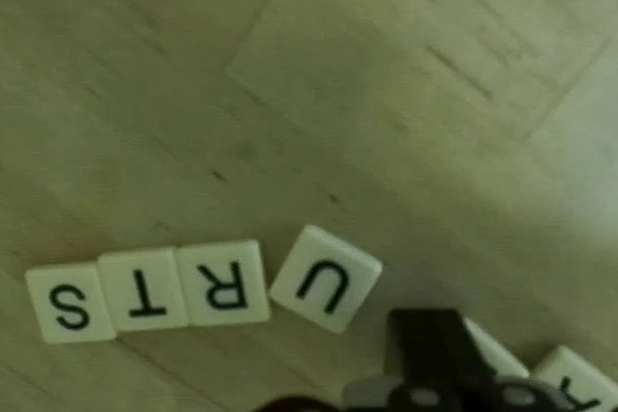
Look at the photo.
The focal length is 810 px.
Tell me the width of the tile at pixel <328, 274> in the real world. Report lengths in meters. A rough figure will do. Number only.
0.02
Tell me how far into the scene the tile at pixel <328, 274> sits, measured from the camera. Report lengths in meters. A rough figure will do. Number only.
0.17
